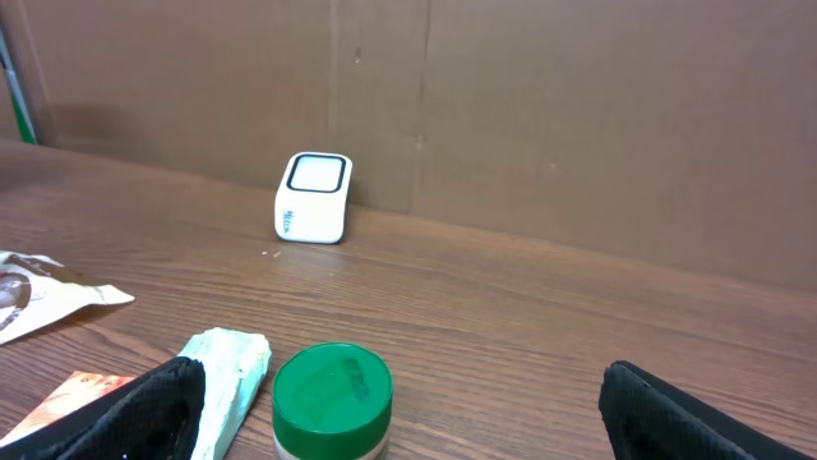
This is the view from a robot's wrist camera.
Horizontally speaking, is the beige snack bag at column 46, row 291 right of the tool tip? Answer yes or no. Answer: No.
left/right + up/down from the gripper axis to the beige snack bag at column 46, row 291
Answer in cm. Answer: Left 31.7 centimetres, down 13.0 centimetres.
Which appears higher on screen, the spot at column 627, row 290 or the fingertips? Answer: The spot at column 627, row 290.
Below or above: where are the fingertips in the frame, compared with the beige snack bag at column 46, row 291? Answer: Below.
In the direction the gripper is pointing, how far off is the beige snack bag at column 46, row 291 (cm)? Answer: Roughly 23.1 centimetres.
